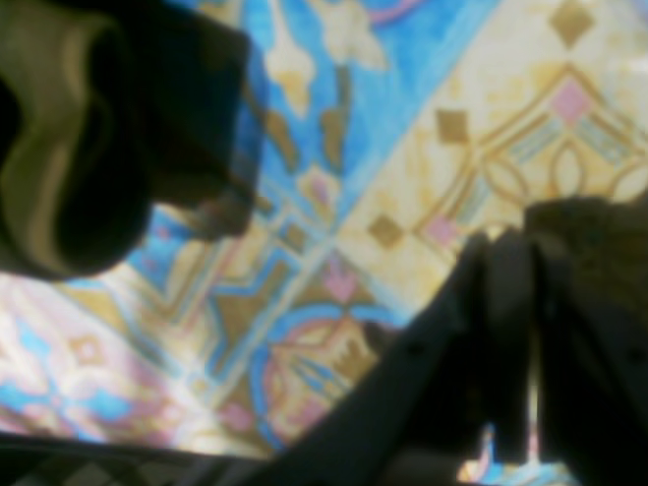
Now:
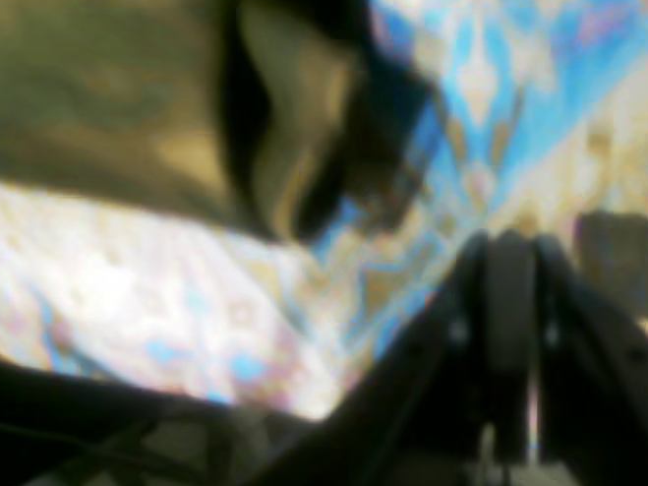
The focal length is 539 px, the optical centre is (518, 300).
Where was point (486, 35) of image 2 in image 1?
[285, 9]
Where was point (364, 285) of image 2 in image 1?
[218, 311]
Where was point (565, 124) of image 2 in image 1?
[408, 110]
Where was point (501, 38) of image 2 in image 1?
[305, 11]
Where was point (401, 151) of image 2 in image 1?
[223, 161]
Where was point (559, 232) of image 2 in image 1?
[423, 245]
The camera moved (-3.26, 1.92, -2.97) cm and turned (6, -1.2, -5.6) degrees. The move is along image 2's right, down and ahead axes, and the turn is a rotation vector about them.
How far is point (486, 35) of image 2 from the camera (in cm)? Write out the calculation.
In image 1: (285, 9)
Lens distortion: small
With the camera's turn undone = (285, 9) rotated by (-6, 1.2, 5.6) degrees = (335, 61)
Disparity in x = 335 − 486 = -151 px
Pixels from centre = 335 − 518 = -183 px
Depth = (focal length × move right − pixels from centre × move ahead) ÷ disparity = (539 × (-3.26) − (-183) × (-2.97)) ÷ (-151) = (-1757.14 − 543.51) ÷ (-151) = -2300.65 ÷ (-151) = 15.2 cm
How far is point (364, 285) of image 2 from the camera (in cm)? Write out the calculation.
In image 1: (218, 311)
Lens distortion: small
With the camera's turn undone = (218, 311) rotated by (-6, 1.2, 5.6) degrees = (229, 339)
Disparity in x = 229 − 364 = -135 px
Pixels from centre = 229 − 518 = -289 px
Depth = (focal length × move right − pixels from centre × move ahead) ÷ disparity = (539 × (-3.26) − (-289) × (-2.97)) ÷ (-135) = (-1757.14 − 858.33) ÷ (-135) = -2615.47 ÷ (-135) = 19.4 cm
